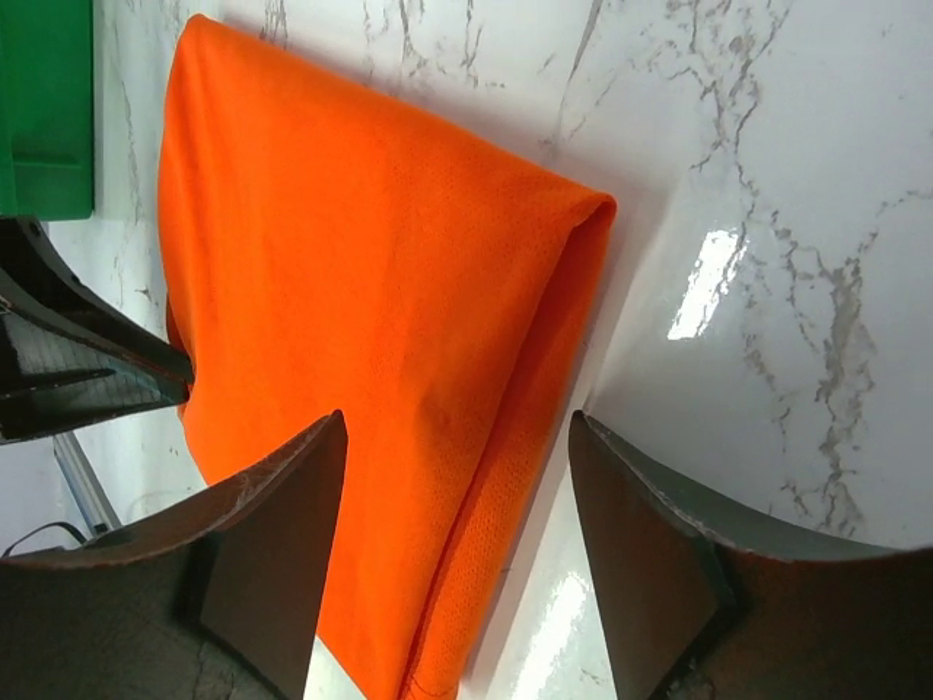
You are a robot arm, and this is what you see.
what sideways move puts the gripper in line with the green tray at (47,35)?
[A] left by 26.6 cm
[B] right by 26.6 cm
[A] left by 26.6 cm
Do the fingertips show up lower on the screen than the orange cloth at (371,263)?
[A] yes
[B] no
[A] yes
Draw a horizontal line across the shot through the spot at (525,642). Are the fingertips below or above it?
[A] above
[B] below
[A] above
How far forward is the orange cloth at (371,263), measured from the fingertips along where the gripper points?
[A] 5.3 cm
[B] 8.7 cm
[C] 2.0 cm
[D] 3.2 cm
[A] 5.3 cm
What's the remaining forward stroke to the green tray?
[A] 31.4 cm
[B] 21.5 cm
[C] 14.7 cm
[A] 31.4 cm
